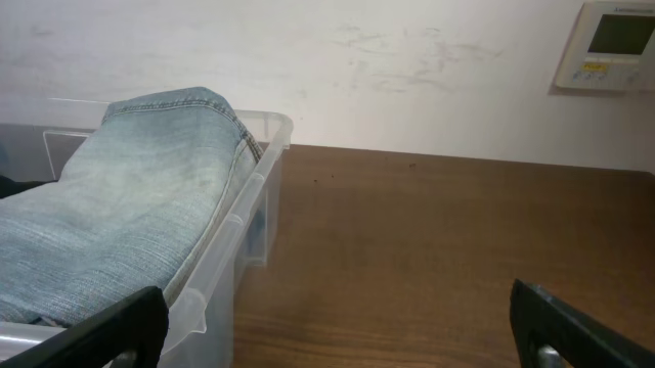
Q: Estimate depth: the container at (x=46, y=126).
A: 37.3 centimeters.
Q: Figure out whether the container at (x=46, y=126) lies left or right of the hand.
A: Left.
